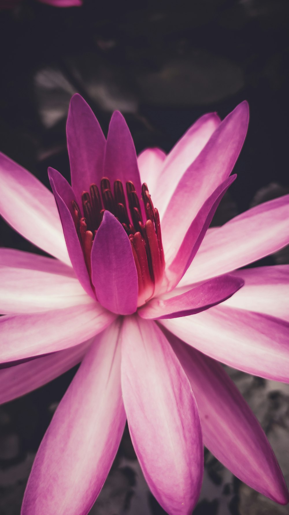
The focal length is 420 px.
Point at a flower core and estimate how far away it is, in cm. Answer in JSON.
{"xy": [131, 225], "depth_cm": 11.4}
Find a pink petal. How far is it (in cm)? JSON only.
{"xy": [204, 178], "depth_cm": 11.9}
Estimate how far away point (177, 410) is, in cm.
9.4
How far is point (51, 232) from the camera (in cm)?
12.8
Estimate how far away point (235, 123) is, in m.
0.118
